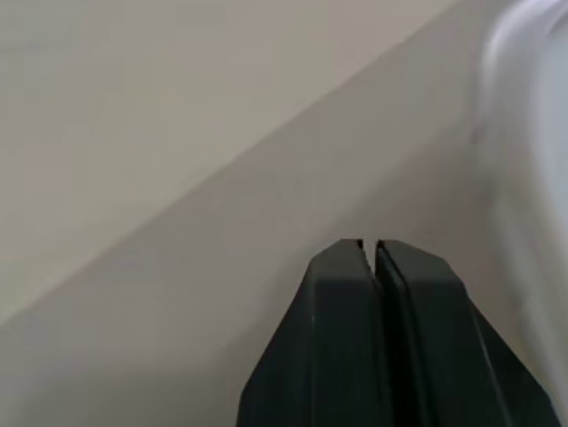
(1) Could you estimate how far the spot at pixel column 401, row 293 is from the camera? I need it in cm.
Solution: 7.4
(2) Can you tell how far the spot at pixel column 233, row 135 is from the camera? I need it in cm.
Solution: 22.2
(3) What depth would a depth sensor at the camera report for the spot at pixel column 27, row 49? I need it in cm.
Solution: 28.9
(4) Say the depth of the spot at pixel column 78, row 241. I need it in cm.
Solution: 18.3
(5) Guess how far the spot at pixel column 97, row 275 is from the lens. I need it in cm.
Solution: 17.3
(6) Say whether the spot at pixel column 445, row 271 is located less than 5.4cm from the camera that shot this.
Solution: No
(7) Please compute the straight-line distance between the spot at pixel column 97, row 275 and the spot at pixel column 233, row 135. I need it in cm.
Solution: 7.4
